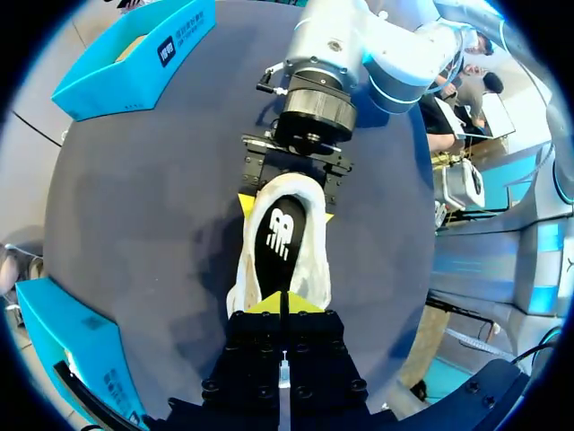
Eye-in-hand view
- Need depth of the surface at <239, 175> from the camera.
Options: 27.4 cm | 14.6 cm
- 27.4 cm
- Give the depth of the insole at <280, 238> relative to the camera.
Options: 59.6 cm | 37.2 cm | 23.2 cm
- 23.2 cm
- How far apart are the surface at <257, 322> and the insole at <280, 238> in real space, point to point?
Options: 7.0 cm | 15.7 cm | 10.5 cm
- 15.7 cm
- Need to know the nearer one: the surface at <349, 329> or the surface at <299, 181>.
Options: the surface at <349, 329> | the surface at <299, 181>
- the surface at <299, 181>
